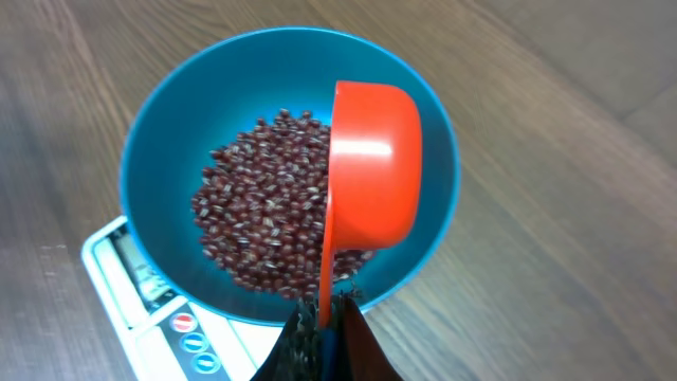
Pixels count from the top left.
What is the direct line distance between the surface at (553, 129) and the surface at (80, 316)?

roughly 406 mm

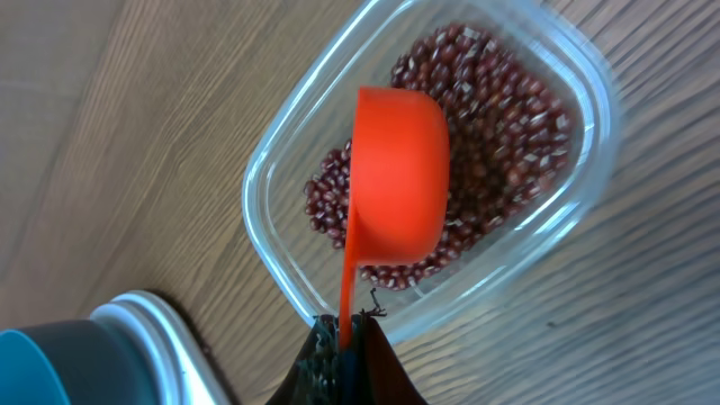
What is the direct line distance between the surface at (269, 226) and the surface at (440, 248)?

roughly 89 mm

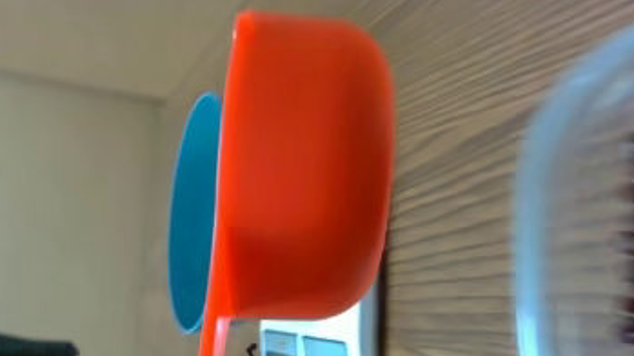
What is the direct line distance between the surface at (99, 275) and the surface at (433, 40)?

roughly 902 mm

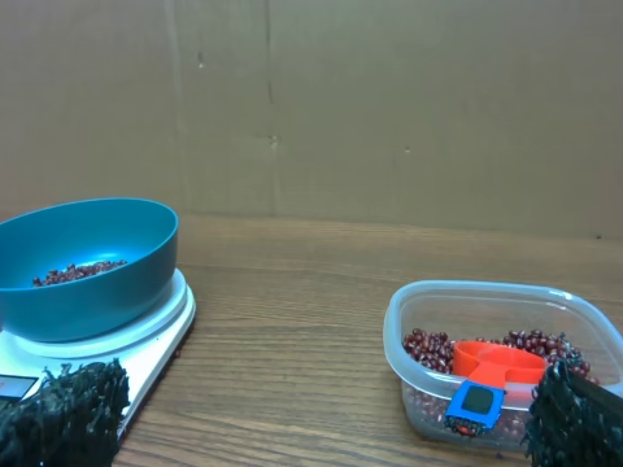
What is the direct line distance between the surface at (226, 396) and the surface at (586, 210)?

roughly 527 mm

